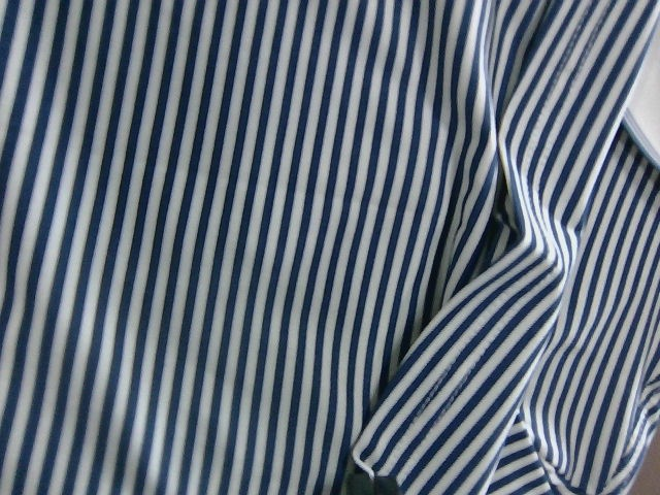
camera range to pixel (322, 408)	16 cm
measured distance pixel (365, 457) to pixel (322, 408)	2 cm
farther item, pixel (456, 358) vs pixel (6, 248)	pixel (456, 358)
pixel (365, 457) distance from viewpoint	16 cm
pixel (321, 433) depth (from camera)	16 cm
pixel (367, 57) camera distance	15 cm
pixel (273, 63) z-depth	15 cm
